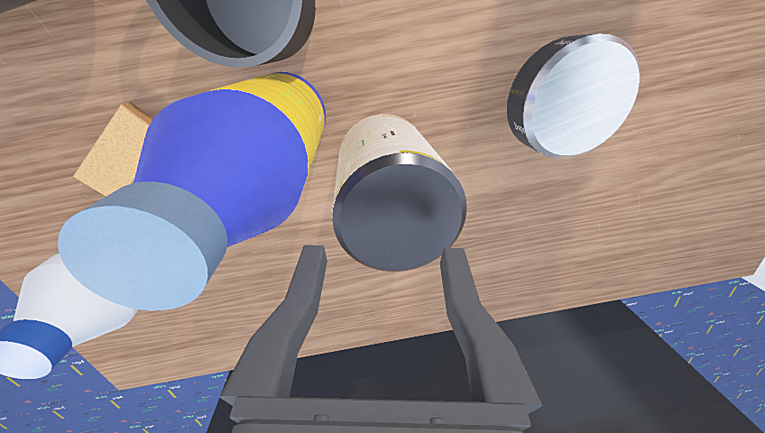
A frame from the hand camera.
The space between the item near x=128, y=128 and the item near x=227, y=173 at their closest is 5.9 cm.
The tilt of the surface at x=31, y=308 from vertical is 31 deg.
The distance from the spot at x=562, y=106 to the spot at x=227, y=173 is 22.4 cm.
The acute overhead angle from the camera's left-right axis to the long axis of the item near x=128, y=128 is 43 deg.
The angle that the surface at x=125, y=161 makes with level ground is 0 deg.
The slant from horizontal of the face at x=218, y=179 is 66 deg.
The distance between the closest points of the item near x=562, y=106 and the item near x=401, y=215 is 7.1 cm.
